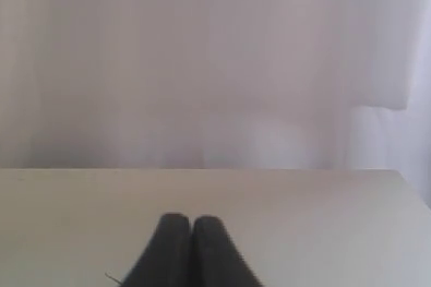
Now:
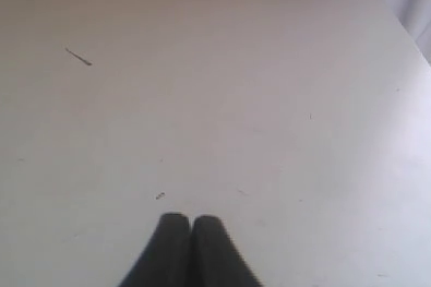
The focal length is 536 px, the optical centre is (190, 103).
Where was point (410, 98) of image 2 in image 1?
out of view
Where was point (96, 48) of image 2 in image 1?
hidden
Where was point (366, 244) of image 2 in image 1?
out of view
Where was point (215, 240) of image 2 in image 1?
on the gripper
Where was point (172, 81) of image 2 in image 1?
out of view
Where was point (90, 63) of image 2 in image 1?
hidden
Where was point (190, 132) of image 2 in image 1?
out of view
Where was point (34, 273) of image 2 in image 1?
out of view
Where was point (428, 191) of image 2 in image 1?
out of view
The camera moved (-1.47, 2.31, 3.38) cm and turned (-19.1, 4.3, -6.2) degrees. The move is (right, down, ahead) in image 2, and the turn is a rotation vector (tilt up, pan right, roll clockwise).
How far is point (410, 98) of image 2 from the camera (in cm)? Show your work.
Same point in image 1: out of view, so can't triangulate
Depth ~ 46.0 cm
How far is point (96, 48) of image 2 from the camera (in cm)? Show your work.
Same point in image 1: hidden, so can't triangulate
Depth ~ 48.1 cm
